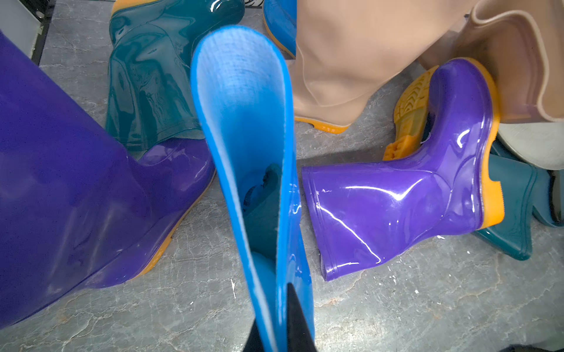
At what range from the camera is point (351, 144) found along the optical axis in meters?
0.39

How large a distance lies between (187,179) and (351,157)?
289mm

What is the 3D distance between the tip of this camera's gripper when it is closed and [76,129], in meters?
0.16

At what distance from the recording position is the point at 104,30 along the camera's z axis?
39.2cm

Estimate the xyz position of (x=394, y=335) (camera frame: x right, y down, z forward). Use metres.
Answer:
(0.175, 0.225, 0.300)

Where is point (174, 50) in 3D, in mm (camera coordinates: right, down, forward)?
(-175, -200, 328)

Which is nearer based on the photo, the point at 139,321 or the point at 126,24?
the point at 139,321

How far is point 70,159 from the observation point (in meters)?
0.12

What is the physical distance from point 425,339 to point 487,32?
0.41 m

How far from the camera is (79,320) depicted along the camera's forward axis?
0.26m

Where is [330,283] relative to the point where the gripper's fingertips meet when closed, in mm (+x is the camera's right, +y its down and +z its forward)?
(79, 105, 215)

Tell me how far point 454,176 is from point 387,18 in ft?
0.73

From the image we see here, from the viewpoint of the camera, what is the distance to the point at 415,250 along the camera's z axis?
34.1cm

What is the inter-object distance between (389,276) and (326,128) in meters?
0.26

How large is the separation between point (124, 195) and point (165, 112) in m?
0.16

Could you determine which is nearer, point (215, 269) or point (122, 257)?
point (122, 257)

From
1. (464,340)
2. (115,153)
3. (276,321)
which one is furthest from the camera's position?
(464,340)

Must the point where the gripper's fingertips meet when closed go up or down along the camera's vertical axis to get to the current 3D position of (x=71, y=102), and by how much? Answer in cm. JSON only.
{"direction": "up", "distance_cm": 9.6}

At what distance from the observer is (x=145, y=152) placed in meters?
0.28

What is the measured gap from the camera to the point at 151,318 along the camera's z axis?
0.887 ft

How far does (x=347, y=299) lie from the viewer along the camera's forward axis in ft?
1.01

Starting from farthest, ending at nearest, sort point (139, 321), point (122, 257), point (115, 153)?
point (139, 321) → point (122, 257) → point (115, 153)

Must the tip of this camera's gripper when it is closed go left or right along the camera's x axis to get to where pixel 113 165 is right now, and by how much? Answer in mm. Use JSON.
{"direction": "left", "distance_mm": 141}

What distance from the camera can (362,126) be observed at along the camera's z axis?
1.317 feet

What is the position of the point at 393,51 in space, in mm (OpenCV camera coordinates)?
(123, -130, 214)

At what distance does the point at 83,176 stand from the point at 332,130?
0.35 metres
